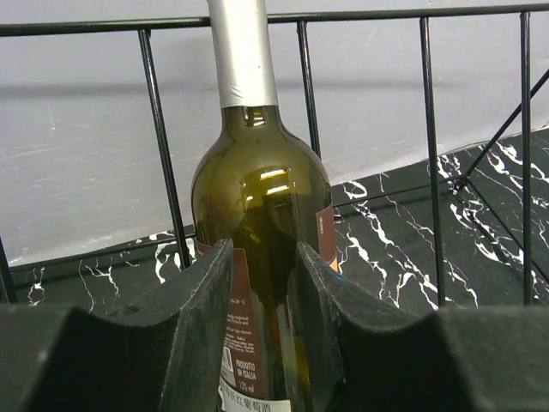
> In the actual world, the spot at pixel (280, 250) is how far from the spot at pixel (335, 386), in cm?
7.1 centimeters
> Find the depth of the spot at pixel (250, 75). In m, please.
0.155 meters
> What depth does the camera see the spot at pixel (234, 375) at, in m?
0.168 meters
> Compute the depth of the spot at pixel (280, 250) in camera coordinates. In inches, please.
5.9 inches
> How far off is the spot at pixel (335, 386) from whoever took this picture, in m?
0.088 meters
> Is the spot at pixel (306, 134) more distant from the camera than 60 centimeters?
no
